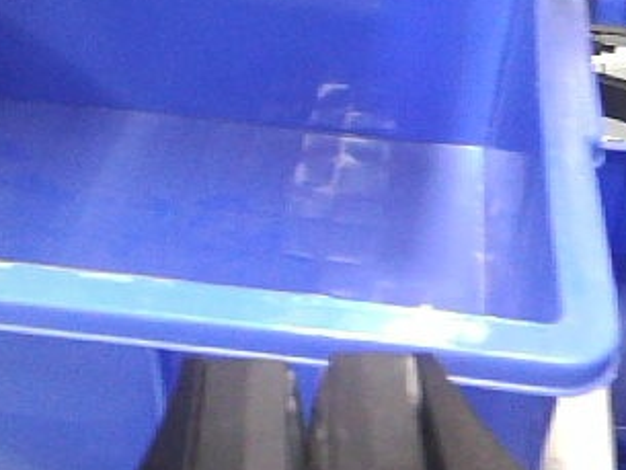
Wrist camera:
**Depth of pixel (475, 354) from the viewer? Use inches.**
Roughly 12.4 in.

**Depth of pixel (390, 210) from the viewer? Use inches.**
Roughly 24.0 in.

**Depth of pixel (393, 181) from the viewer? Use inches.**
Roughly 24.9 in.

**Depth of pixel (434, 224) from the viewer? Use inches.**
Roughly 23.7 in.

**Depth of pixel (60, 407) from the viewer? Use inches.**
Roughly 15.4 in.

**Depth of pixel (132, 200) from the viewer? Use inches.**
Roughly 24.2 in.

